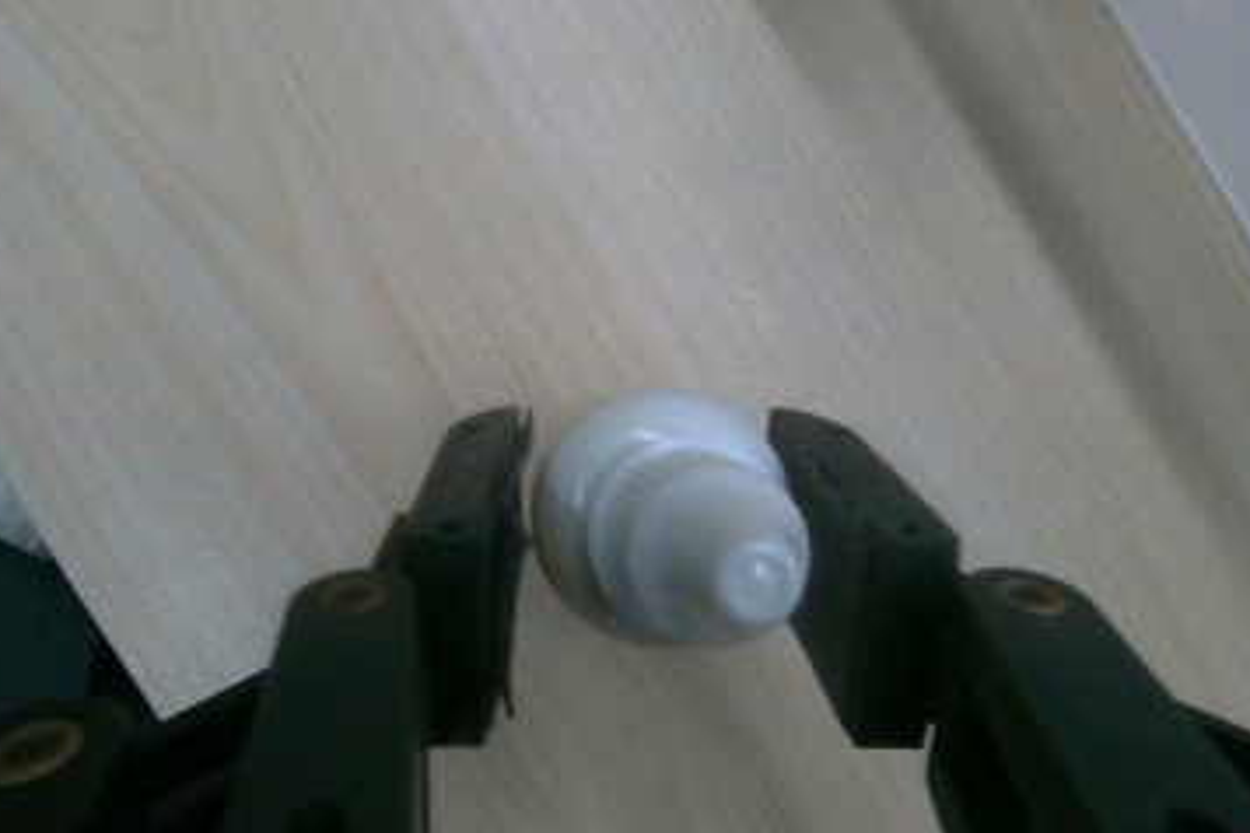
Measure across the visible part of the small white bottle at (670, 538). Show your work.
Actual size: about 2.8 cm
Edges: (670, 393), (670, 642)
Size in the image = 642 - 393 = 249 px
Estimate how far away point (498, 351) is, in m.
0.135
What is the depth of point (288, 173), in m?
0.132
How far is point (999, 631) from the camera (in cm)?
6.3
